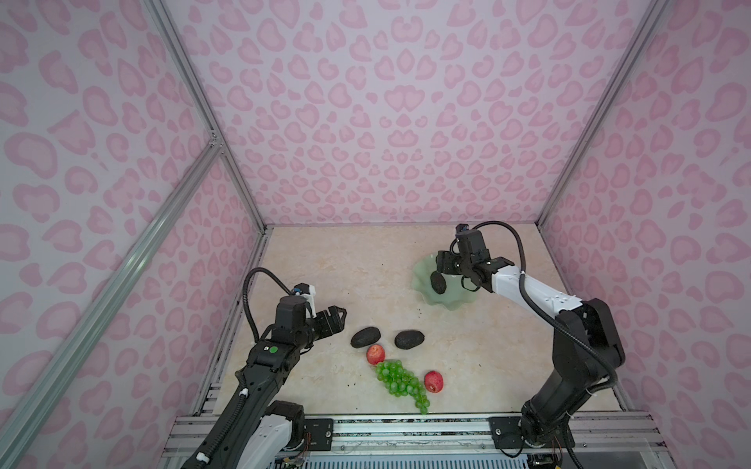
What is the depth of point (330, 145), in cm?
100.0
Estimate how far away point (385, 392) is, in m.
0.810
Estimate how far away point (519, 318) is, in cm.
96.0
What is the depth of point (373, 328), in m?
0.903
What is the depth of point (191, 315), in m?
0.850
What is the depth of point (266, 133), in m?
0.962
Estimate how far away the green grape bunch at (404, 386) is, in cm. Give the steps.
True span ≈ 17.2 cm
Endpoints: (381, 362), (426, 410)
Apparent span = √((426 - 381)² + (410 - 362)²) = 66 px
Focal length ≈ 290 px
Depth = focal length × true span / apparent span = 290 × 17.2 / 66 = 75.6 cm
